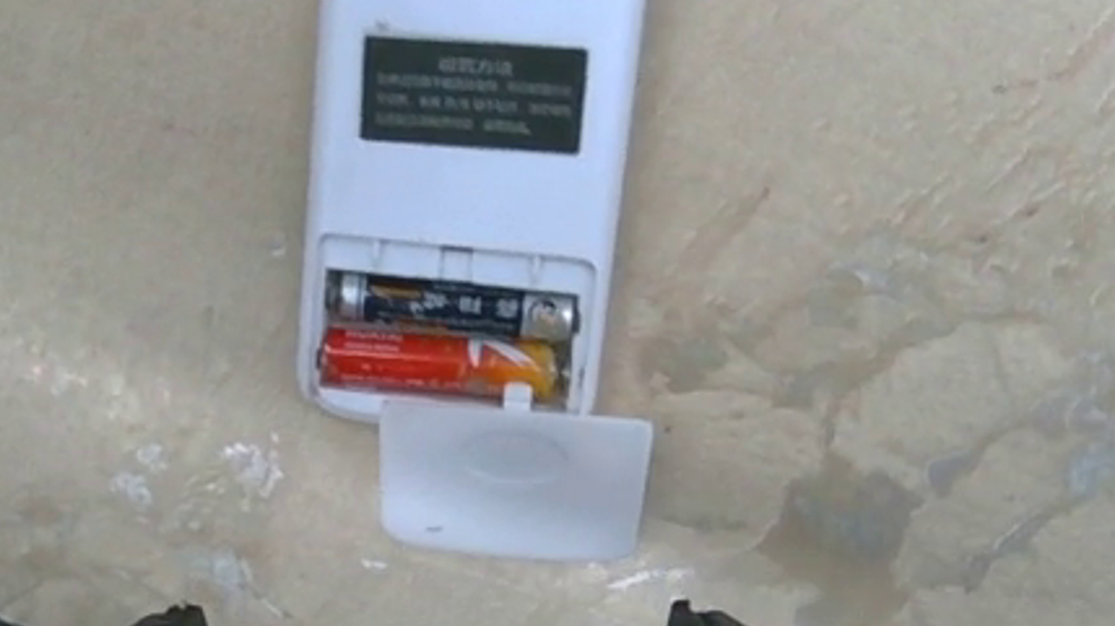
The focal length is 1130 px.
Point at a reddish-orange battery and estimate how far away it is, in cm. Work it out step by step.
Location: (365, 357)
Edge pixels: (320, 356), (559, 373)
Size in the image = sqrt((559 - 320)^2 + (373 - 356)^2) = 240 px
True size: about 4.3 cm
Distance from the camera = focal length * true size / size in the image = 1130 * 4.3 / 240 = 20.2 cm
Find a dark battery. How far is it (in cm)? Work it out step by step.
Location: (435, 305)
Edge pixels: (329, 296), (575, 319)
Size in the image = sqrt((575 - 329)^2 + (319 - 296)^2) = 247 px
True size: about 4.4 cm
Distance from the camera = focal length * true size / size in the image = 1130 * 4.4 / 247 = 20.1 cm
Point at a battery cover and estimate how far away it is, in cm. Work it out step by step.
Location: (510, 484)
Edge pixels: (383, 470), (642, 494)
Size in the image = sqrt((642 - 383)^2 + (494 - 470)^2) = 260 px
True size: about 4.8 cm
Distance from the camera = focal length * true size / size in the image = 1130 * 4.8 / 260 = 20.9 cm
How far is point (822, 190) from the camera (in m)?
0.20
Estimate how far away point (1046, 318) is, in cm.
20.5
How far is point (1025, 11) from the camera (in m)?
0.19
